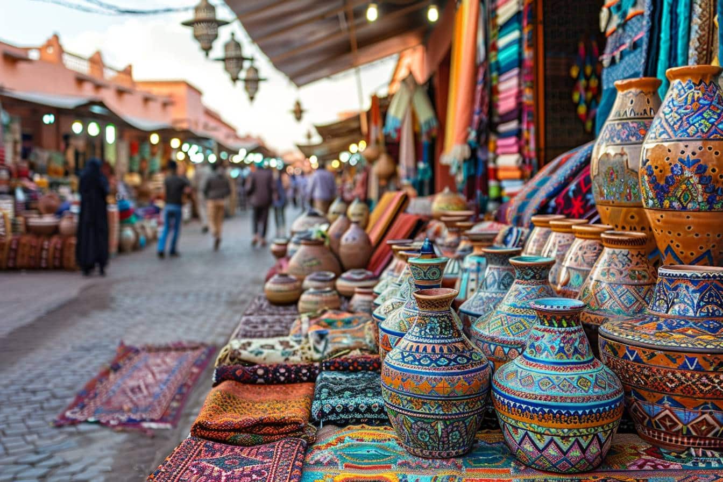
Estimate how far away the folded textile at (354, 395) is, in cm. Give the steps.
Edges: (311, 411), (386, 411)
Actual size ≈ 23.0 cm
Apparent size = 386 − 311 = 75 px
Focal length ≈ 630 px
Depth = focal length × actual size / apparent size = 630 × 23.0 / 75 = 193.2 cm
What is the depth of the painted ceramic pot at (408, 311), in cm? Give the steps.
Edges: (429, 258), (382, 361)
Actual size ≈ 33.9 cm
Apparent size = √((429 − 382)² + (361 − 258)²) = 113 px
Depth = focal length × actual size / apparent size = 630 × 33.9 / 113 = 189.0 cm
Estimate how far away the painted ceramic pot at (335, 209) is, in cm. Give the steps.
Edges: (326, 217), (347, 204)
Actual size ≈ 27.7 cm
Apparent size = √((347 − 326)² + (217 − 204)²) = 25 px
Depth = focal length × actual size / apparent size = 630 × 27.7 / 25 = 698.0 cm
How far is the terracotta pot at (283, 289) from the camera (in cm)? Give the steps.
Edges: (263, 289), (302, 289)
Actual size ≈ 25.8 cm
Apparent size = 302 − 263 = 39 px
Depth = focal length × actual size / apparent size = 630 × 25.8 / 39 = 416.8 cm
